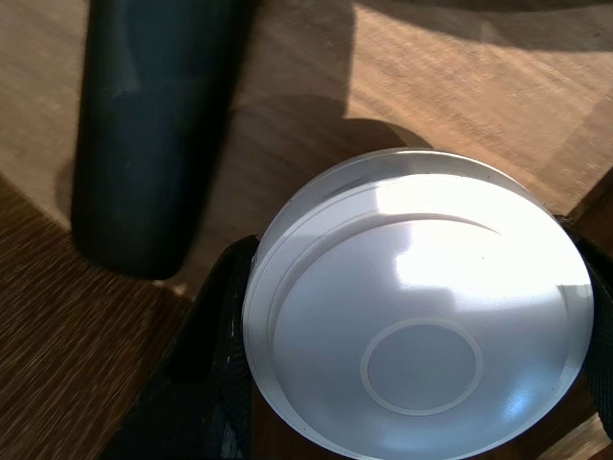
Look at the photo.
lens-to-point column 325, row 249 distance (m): 0.073
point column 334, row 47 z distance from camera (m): 0.143
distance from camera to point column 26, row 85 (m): 0.158
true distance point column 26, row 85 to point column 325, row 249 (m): 0.150
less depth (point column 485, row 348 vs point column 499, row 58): point column 485, row 348
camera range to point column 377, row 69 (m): 0.144
